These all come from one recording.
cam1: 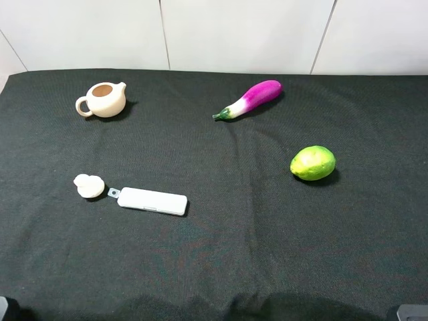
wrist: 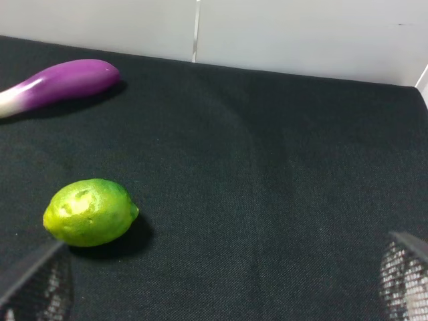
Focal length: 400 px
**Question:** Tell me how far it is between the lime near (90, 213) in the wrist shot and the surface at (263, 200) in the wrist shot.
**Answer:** 18.2 cm.

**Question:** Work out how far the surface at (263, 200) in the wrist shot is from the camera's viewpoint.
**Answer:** 42.9 cm.

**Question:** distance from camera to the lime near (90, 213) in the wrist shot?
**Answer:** 33.4 cm.

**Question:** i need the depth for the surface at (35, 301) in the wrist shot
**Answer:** 9.2 cm.

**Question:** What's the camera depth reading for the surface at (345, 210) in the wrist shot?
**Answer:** 42.7 cm.

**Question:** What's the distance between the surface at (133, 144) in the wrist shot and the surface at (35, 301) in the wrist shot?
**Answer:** 38.7 cm.

